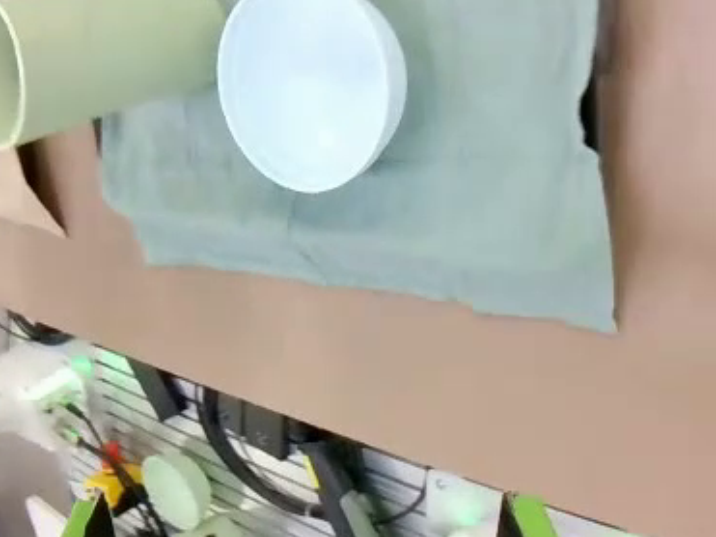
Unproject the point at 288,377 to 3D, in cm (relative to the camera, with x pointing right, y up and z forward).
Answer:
(-5.7, -9.0, 57.6)

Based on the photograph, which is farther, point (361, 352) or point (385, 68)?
point (361, 352)

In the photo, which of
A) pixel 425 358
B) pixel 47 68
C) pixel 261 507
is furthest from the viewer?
pixel 261 507

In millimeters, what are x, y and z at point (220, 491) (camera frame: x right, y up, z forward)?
(-182, -301, 905)

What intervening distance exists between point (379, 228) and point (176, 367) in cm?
34.4

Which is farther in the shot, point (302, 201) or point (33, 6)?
point (302, 201)

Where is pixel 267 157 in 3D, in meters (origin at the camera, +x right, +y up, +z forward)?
(-0.052, 0.065, 0.405)

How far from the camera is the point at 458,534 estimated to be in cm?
66.6

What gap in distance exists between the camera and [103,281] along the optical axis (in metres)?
0.73

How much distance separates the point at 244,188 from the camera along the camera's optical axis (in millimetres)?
494

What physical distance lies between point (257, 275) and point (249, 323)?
0.05 metres

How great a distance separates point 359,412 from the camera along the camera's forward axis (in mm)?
533

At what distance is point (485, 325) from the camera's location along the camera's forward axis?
43.1 cm

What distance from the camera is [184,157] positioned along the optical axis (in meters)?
0.52

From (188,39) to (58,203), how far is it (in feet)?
1.31

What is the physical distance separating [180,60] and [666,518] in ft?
1.34

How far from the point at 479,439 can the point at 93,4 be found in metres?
0.37

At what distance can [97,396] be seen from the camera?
3.289 ft

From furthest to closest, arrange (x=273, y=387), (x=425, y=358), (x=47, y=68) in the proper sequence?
1. (x=273, y=387)
2. (x=425, y=358)
3. (x=47, y=68)

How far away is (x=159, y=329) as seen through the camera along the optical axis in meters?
0.69

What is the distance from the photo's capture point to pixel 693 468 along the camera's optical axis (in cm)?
36.2

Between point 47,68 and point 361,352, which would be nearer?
point 47,68

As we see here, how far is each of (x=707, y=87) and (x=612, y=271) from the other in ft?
0.35
